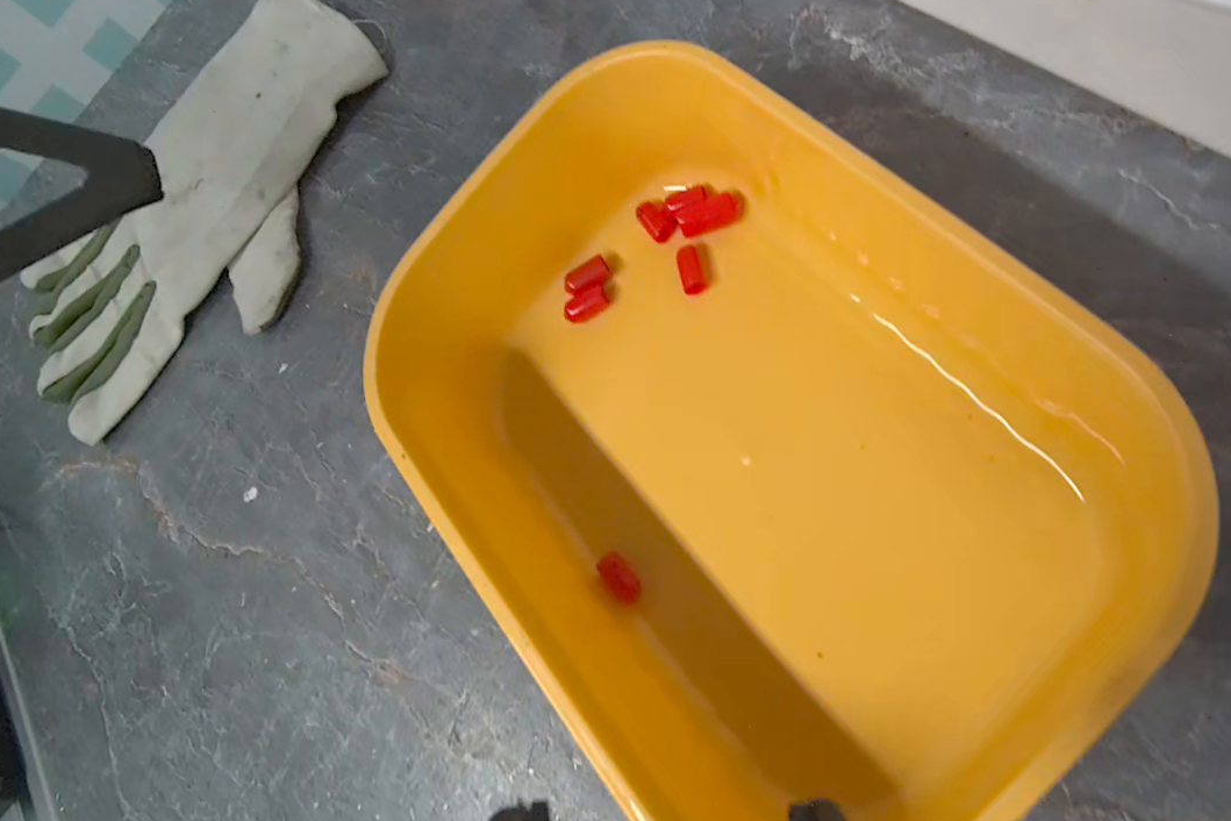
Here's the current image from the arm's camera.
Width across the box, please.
6.5 in.

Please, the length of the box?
9.8 in.

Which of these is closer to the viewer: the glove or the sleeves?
The sleeves.

